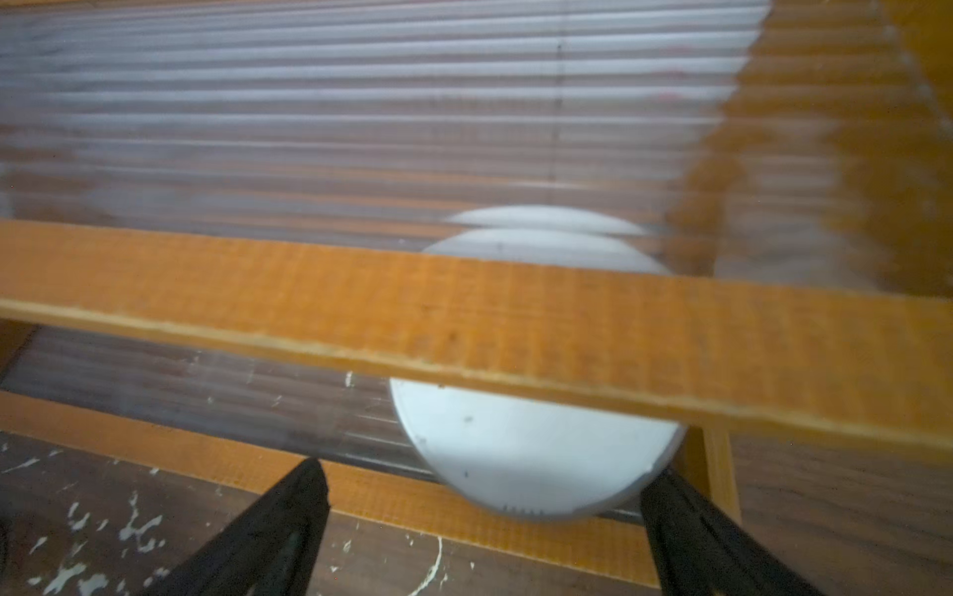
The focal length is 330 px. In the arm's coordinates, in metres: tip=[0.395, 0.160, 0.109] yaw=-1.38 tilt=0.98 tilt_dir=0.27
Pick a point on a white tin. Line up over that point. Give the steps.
White tin: at (530, 449)
Going straight down, the gripper lands at: (481, 480)
Offset right in the image ≈ 0.014 m
Offset up in the image ≈ 0.005 m
Image right, in the arm's axes = (cos(yaw), sin(yaw)) = (cos(-1.38), sin(-1.38)) = (0.190, -0.982)
Image up, in the arm's axes = (-sin(yaw), cos(yaw)) = (0.982, 0.190)
Move = offset right × image right + offset up × image up = 0.014 × (0.190, -0.982) + 0.005 × (0.982, 0.190) = (0.008, -0.013) m
Goal = tip + move = (0.395, 0.160) + (0.008, -0.013) = (0.403, 0.147) m
Distance to move = √(0.008² + (-0.013)²) = 0.015 m
Lined up before moving (within 0.02 m)? 0.015 < 0.02, so yes
